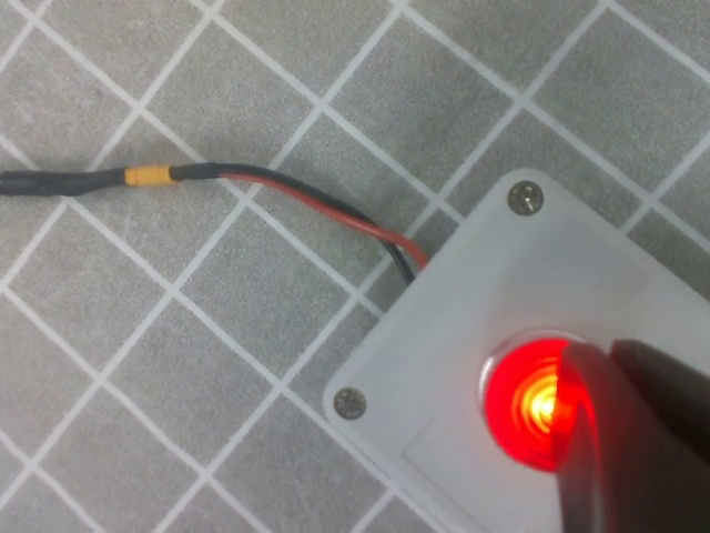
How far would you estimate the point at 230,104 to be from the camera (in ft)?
0.699

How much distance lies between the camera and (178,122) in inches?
8.47

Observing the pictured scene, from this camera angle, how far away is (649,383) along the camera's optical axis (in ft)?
0.303

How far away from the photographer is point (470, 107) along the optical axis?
0.657 feet

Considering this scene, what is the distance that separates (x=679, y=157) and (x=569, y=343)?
88 mm

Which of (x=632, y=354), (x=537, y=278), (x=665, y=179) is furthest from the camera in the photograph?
(x=665, y=179)

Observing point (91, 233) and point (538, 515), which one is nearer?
point (538, 515)

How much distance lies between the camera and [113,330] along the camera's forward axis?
216 millimetres

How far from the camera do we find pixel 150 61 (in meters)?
0.218

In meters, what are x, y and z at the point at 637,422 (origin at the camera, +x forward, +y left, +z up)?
(0.074, -0.032, -0.016)

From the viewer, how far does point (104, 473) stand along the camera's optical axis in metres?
0.216

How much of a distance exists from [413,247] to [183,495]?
107 millimetres

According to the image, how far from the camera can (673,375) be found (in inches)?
3.80

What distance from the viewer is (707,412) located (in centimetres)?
8.2

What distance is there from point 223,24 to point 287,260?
0.078m

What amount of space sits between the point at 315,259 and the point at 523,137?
72mm

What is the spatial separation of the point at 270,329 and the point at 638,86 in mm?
130

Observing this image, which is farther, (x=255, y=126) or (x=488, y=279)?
(x=255, y=126)

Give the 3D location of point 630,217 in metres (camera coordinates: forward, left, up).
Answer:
(0.194, -0.082, 0.016)

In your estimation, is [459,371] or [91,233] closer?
[459,371]

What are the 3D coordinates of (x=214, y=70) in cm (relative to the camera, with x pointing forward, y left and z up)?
(21.4, 4.2, 6.5)

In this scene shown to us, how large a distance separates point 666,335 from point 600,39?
99 millimetres

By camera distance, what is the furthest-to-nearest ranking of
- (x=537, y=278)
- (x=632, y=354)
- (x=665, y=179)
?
1. (x=665, y=179)
2. (x=537, y=278)
3. (x=632, y=354)
